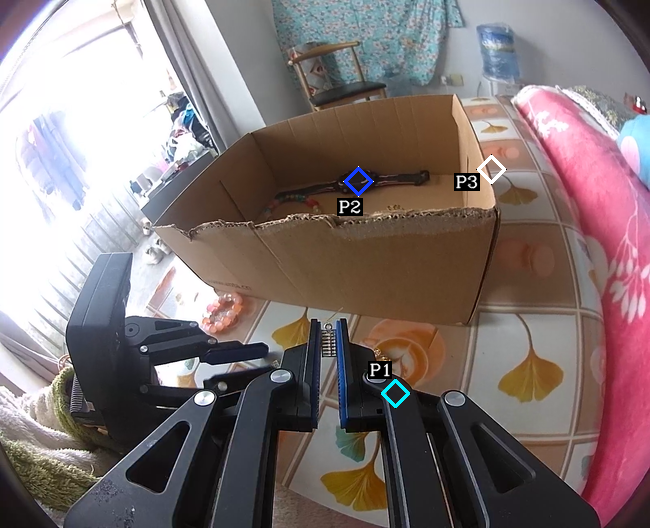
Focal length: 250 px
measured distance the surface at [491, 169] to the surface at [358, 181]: 18.4 cm.
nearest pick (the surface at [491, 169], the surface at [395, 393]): The surface at [395, 393].
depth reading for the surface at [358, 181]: 31.4 cm.
